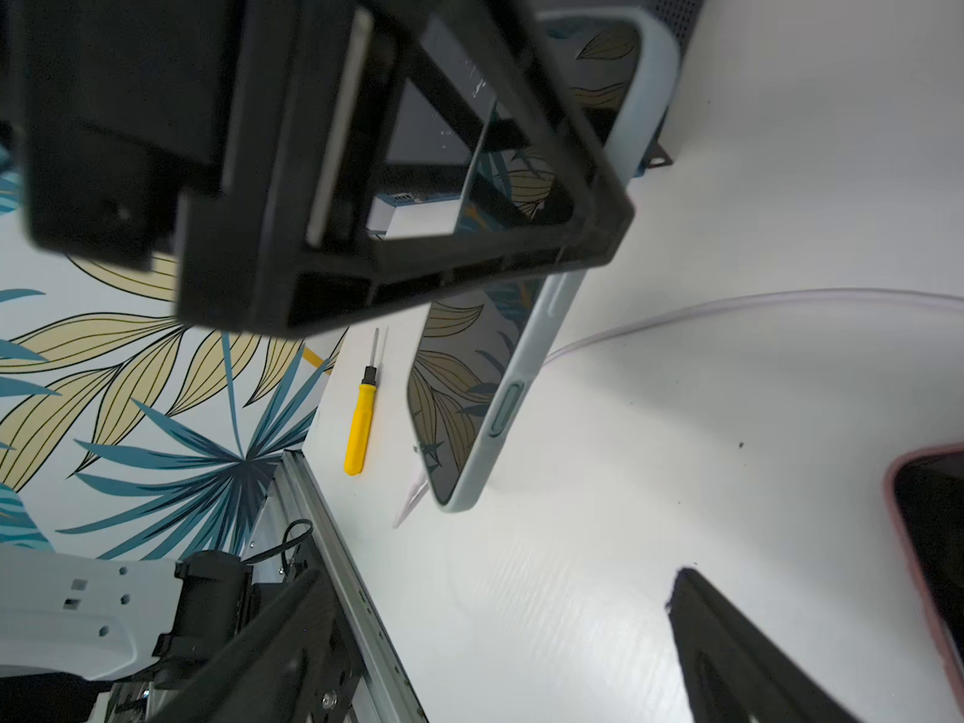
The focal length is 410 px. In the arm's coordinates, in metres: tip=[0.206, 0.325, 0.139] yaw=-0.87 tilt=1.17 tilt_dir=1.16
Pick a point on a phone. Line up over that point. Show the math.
Phone: pixel (489, 333)
Going straight down, the gripper lands at: (721, 598)
Error right in the image ≈ -0.010 m
Error up in the image ≈ 0.072 m
Image right, in the arm's axes = (cos(yaw), sin(yaw)) = (cos(-0.87), sin(-0.87)) = (0.645, -0.764)
Image up, in the arm's axes = (-sin(yaw), cos(yaw)) = (0.764, 0.645)
Move = error right × image right + error up × image up = -0.010 × (0.645, -0.764) + 0.072 × (0.764, 0.645) = (0.049, 0.054) m
Goal = tip + move = (0.206, 0.325) + (0.049, 0.054) = (0.255, 0.379) m
Length of the move = √(0.049² + 0.054²) = 0.073 m
Lined up to begin with (within 0.02 m)? 0.073 ≥ 0.02, so no
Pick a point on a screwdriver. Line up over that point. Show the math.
Screwdriver: pixel (359, 427)
Going straight down, the gripper lands at: (721, 598)
Error right in the image ≈ -0.338 m
Error up in the image ≈ 0.154 m
Image right, in the arm's axes = (cos(yaw), sin(yaw)) = (cos(-0.87), sin(-0.87)) = (0.645, -0.764)
Image up, in the arm's axes = (-sin(yaw), cos(yaw)) = (0.764, 0.645)
Move = error right × image right + error up × image up = -0.338 × (0.645, -0.764) + 0.154 × (0.764, 0.645) = (-0.100, 0.358) m
Goal = tip + move = (0.206, 0.325) + (-0.100, 0.358) = (0.106, 0.683) m
Length of the move = √((-0.100)² + 0.358²) = 0.372 m
Lined up to begin with (within 0.02 m)? 0.372 ≥ 0.02, so no
